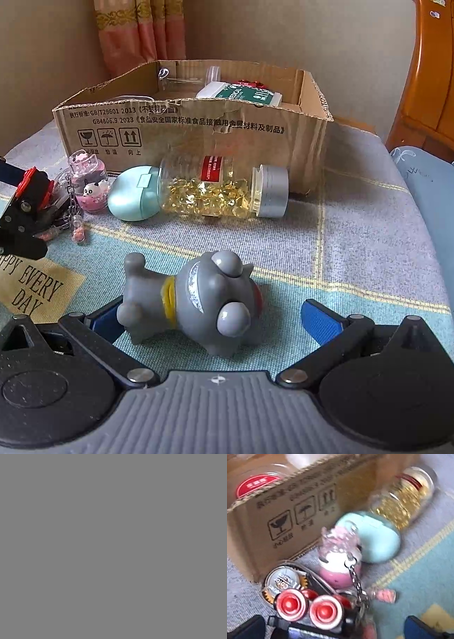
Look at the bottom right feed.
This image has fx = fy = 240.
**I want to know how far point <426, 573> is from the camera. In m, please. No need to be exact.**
0.19 m.

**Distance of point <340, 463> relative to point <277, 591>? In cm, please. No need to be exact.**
11 cm.

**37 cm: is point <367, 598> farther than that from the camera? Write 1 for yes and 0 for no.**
0

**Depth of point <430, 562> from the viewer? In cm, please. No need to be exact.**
20 cm.

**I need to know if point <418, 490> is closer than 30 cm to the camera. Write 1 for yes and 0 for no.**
1

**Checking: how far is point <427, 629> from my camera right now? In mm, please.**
112 mm.

